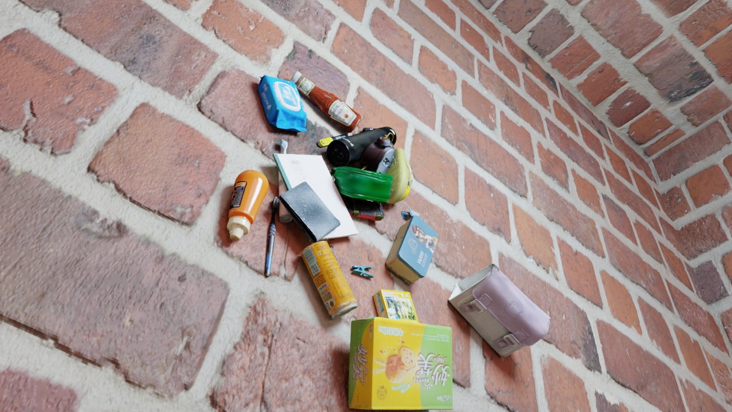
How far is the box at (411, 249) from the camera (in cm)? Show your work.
Opposite edges: (424, 221), (400, 279)
True size across the view ≈ 14.8 cm
Apparent size = √((424 - 400)² + (279 - 221)²) = 63 px
Focal length ≈ 520 px
Depth = focal length · true size / apparent size = 520 · 14.8 / 63 = 122.2 cm
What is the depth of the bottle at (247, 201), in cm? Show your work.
Opposite edges: (262, 172), (231, 239)
True size across the view ≈ 14.0 cm
Apparent size = √((262 - 231)² + (239 - 172)²) = 74 px
Depth = focal length · true size / apparent size = 520 · 14.0 / 74 = 98.4 cm
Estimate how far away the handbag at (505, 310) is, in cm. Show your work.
Opposite edges: (465, 277), (533, 344)
True size across the view ≈ 22.8 cm
Apparent size = √((533 - 465)² + (344 - 277)²) = 95 px
Depth = focal length · true size / apparent size = 520 · 22.8 / 95 = 124.8 cm
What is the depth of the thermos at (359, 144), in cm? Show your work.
Opposite edges: (326, 158), (394, 131)
True size across the view ≈ 18.9 cm
Apparent size = √((394 - 326)² + (158 - 131)²) = 73 px
Depth = focal length · true size / apparent size = 520 · 18.9 / 73 = 134.6 cm
